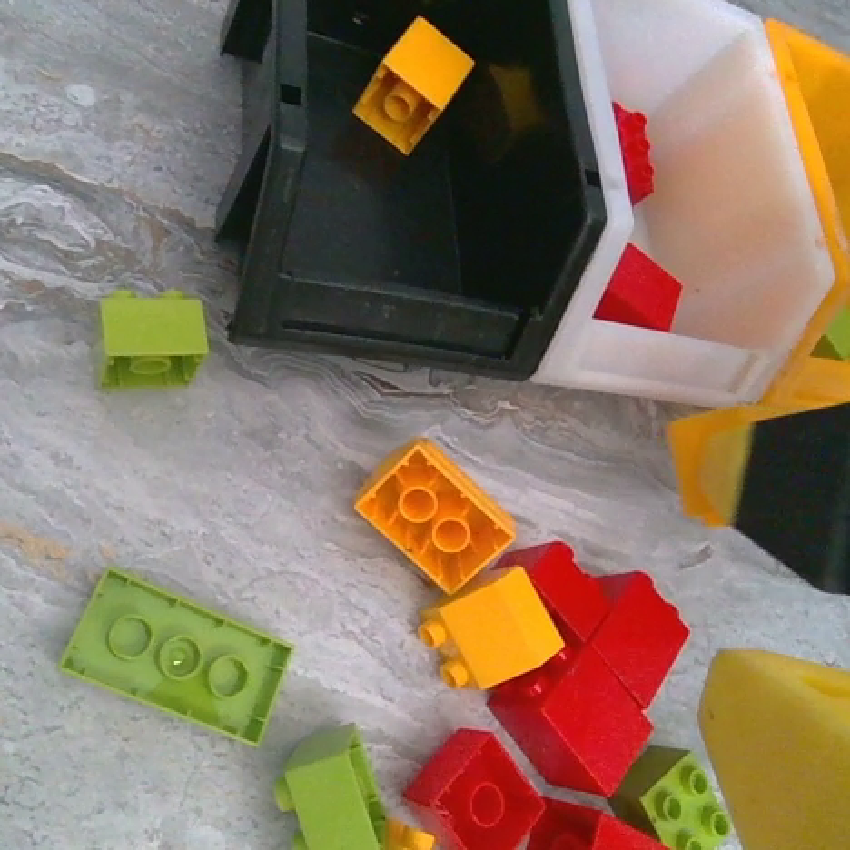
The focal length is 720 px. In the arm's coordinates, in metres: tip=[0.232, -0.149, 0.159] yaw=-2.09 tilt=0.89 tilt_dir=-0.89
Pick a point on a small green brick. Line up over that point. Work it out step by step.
Small green brick: at (663, 798)
Spot straight below the gripper: (158, 693)
Offset right in the image ~ 0.182 m
Offset up in the image ~ -0.036 m
Image right, in the arm's axes = (cos(yaw), sin(yaw)) = (cos(-2.09), sin(-2.09)) = (-0.496, -0.868)
Image up, in the arm's axes = (-sin(yaw), cos(yaw)) = (0.868, -0.496)
Move = offset right * image right + offset up * image up = 0.182 * (-0.496, -0.868) + (-0.036) * (0.868, -0.496) = (-0.122, -0.140) m
Goal = tip + move = (0.232, -0.149) + (-0.122, -0.140) = (0.110, -0.289) m
Length of the move = sqrt((-0.122)**2 + (-0.140)**2) = 0.186 m
Lined up to begin with (within 0.02 m)? 0.186 >= 0.02, so no
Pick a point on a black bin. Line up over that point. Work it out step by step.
Black bin: at (442, 256)
Spot straight below the gripper: (158, 693)
Offset right in the image ~ 0.107 m
Offset up in the image ~ 0.179 m
Image right, in the arm's axes = (cos(yaw), sin(yaw)) = (cos(-2.09), sin(-2.09)) = (-0.496, -0.868)
Image up, in the arm's axes = (-sin(yaw), cos(yaw)) = (0.868, -0.496)
Move = offset right * image right + offset up * image up = 0.107 * (-0.496, -0.868) + 0.179 * (0.868, -0.496) = (0.102, -0.182) m
Goal = tip + move = (0.232, -0.149) + (0.102, -0.182) = (0.334, -0.331) m
Length of the move = sqrt(0.102**2 + (-0.182)**2) = 0.209 m
Lined up to begin with (within 0.02 m)? 0.209 >= 0.02, so no
